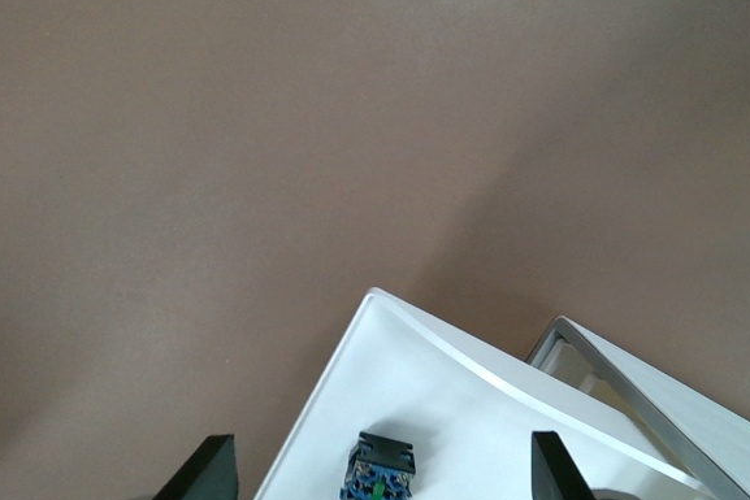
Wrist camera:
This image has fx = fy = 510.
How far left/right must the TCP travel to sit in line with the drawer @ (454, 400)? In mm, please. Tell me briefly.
Just about 34 millimetres right.
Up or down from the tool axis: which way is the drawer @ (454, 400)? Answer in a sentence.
Move down.
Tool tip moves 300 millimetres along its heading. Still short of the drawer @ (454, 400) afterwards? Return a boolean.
False
